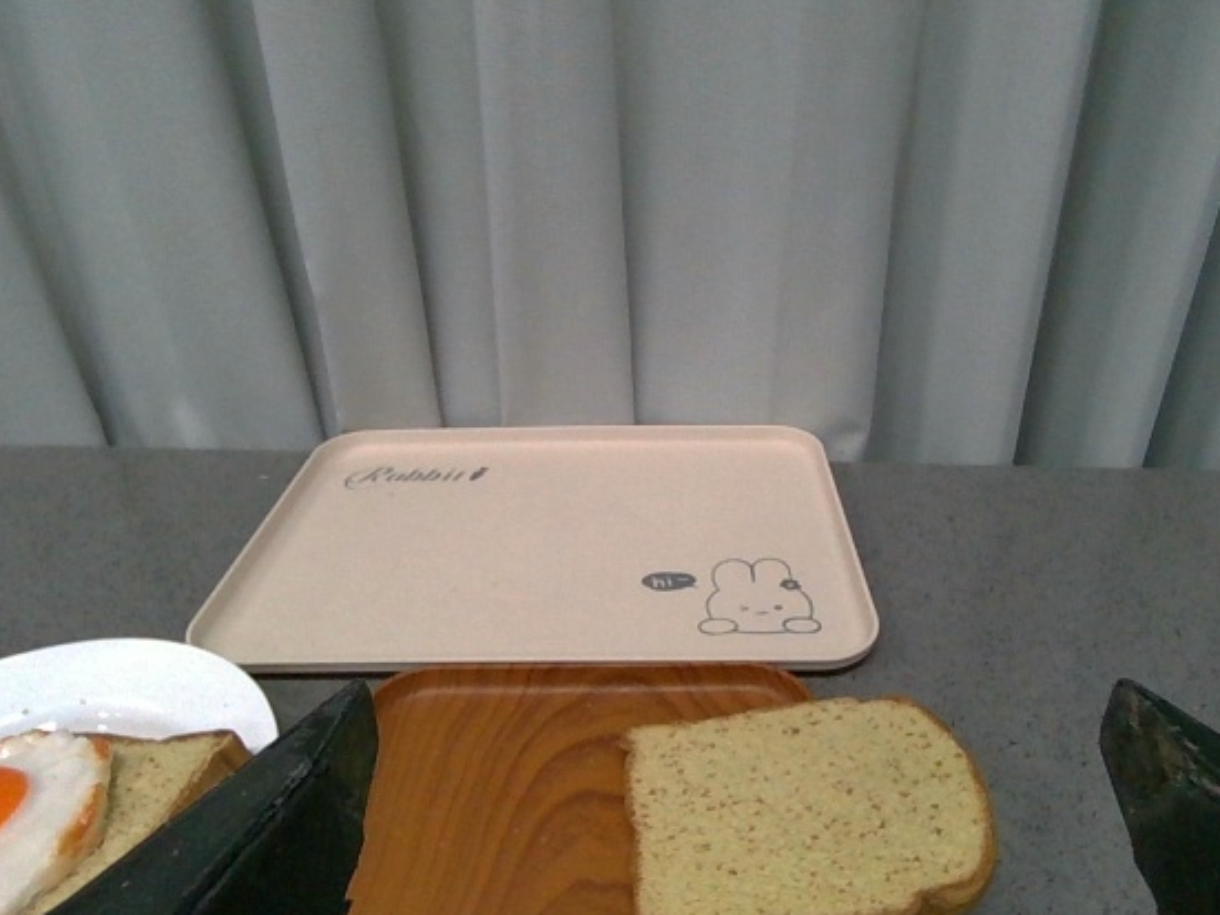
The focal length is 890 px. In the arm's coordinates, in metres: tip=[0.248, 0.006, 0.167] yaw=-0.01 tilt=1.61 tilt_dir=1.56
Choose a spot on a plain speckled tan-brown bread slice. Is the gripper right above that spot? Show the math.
Plain speckled tan-brown bread slice: at (802, 829)
Going straight down, the gripper lands: below the picture
Error right in the picture ≈ 0.045 m
Error up in the picture ≈ 0.167 m
Picture right, in the arm's axes = (cos(yaw), sin(yaw)) = (cos(-0.01), sin(-0.01)) = (1.000, -0.010)
Picture up, in the arm's axes = (-sin(yaw), cos(yaw)) = (0.010, 1.000)
Move = error right * picture right + error up * picture up = 0.045 * (1.000, -0.010) + 0.167 * (0.010, 1.000) = (0.047, 0.167) m
Goal = tip + move = (0.248, 0.006) + (0.047, 0.167) = (0.295, 0.173) m
Length of the move = sqrt(0.047^2 + 0.167^2) = 0.173 m
Lined up (within 0.02 m)? 0.173 >= 0.02, so no
